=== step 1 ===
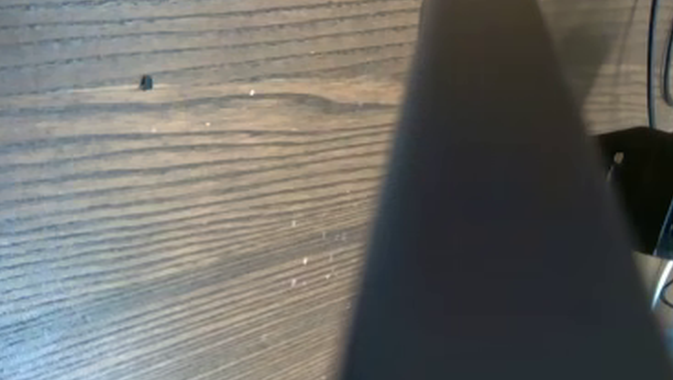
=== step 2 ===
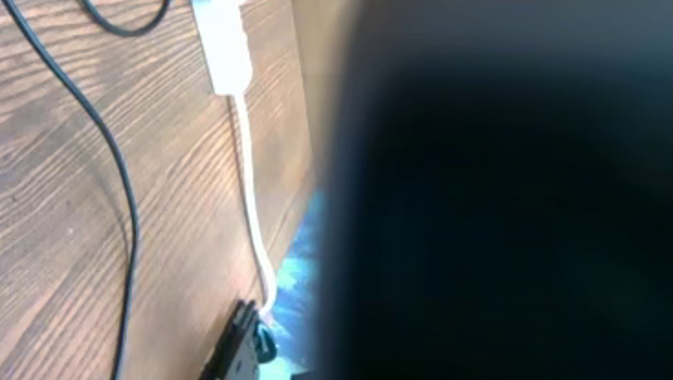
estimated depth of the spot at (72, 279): 42.9 cm.
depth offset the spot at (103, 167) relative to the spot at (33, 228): 6.9 cm.
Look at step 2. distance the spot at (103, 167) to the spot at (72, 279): 8.3 cm.
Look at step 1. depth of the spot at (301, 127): 24.3 cm.
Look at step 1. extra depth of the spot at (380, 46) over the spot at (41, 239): 5.6 cm.
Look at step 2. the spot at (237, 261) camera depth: 70.5 cm.
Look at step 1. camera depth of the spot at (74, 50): 17.9 cm.
